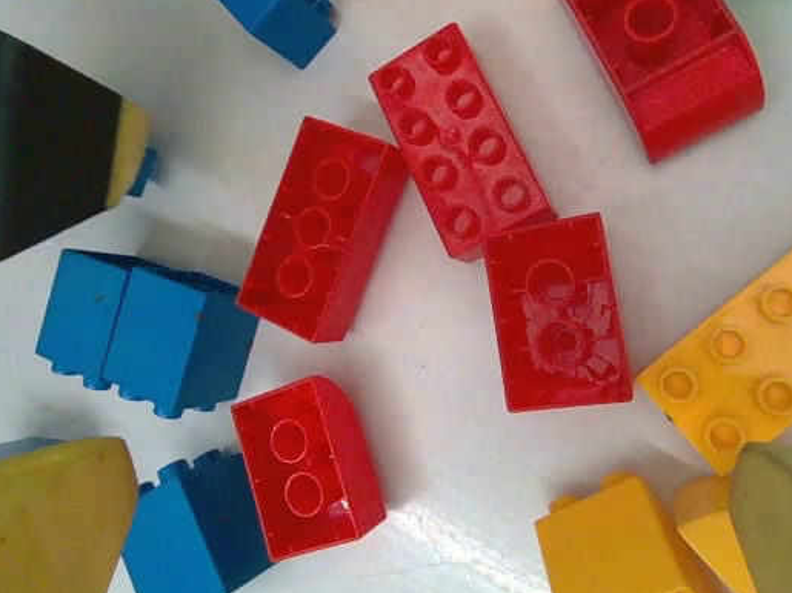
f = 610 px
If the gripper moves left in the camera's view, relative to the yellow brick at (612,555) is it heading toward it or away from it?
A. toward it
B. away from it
B

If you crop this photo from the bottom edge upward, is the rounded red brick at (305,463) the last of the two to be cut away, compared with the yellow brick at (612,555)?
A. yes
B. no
A

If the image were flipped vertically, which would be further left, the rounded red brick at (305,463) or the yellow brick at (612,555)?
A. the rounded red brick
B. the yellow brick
A

